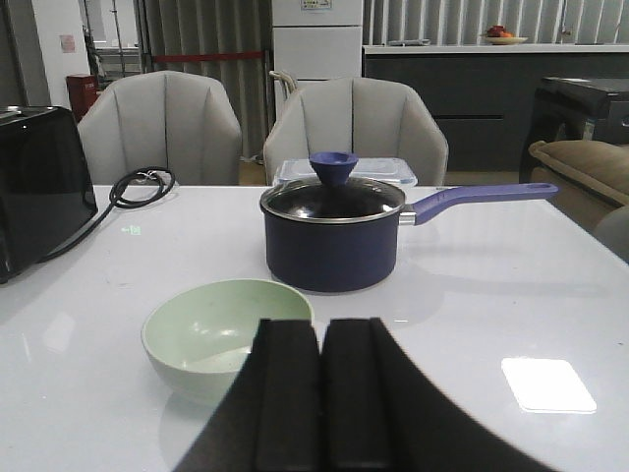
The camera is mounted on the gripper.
Q: I'd like the distance from the camera to the point at (256, 271). Give it in m.
A: Roughly 0.603 metres
Q: What is the depth separation between the point at (538, 357) and the point at (520, 312), the farther of the two? Give it in m.
A: Roughly 0.071 metres
Q: Ranking the point at (536, 411) and the point at (299, 150) by distance from the camera, which comes out farther?
A: The point at (299, 150)
Q: Camera-to-point at (425, 240) range? Give it in m.
A: Roughly 0.687 metres
